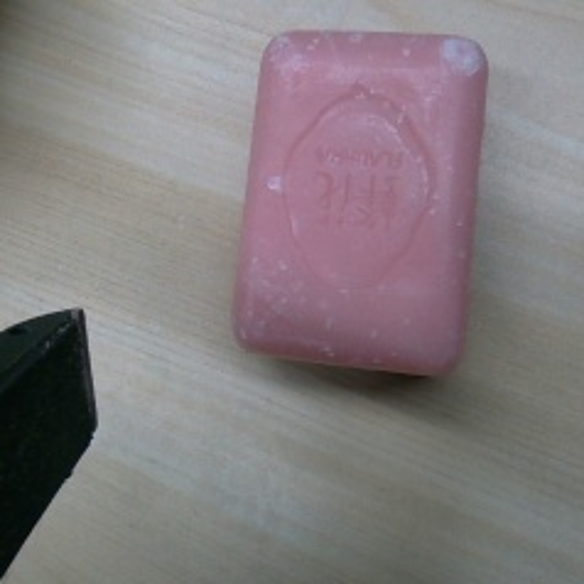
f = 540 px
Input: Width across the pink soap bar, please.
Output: 0.049 m
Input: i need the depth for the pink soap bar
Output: 0.116 m
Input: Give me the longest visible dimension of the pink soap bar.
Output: 0.074 m
